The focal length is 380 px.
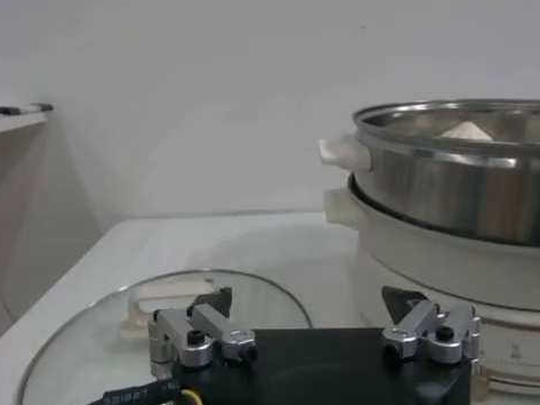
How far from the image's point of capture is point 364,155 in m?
0.336

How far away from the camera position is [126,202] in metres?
0.734

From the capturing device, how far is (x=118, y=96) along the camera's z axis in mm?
667

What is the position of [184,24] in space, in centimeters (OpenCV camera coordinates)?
(-13.9, -29.1, 62.0)

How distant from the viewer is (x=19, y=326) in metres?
0.448

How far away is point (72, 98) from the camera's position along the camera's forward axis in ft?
2.203

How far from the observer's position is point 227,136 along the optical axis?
0.681 metres

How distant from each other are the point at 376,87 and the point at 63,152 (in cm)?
57.6

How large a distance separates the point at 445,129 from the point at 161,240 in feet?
1.537

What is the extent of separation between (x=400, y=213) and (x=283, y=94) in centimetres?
40.2

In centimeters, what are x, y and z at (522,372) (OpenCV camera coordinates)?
(20.1, 13.5, 28.5)

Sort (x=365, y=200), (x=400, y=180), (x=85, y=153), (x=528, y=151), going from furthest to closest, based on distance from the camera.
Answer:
(x=85, y=153), (x=365, y=200), (x=400, y=180), (x=528, y=151)

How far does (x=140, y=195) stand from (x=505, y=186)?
0.630 meters

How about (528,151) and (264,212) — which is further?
(264,212)

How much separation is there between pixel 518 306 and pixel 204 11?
592mm

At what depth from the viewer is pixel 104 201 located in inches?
28.93

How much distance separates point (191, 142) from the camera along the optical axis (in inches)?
27.11

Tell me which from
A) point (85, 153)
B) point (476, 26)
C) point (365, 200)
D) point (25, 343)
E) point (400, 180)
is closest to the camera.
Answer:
point (400, 180)

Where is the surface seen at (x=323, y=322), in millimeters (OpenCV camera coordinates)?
(61, 135, 420)

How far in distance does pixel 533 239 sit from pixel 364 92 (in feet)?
1.470

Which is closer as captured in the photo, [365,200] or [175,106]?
[365,200]

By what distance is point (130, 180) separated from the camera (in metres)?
0.719
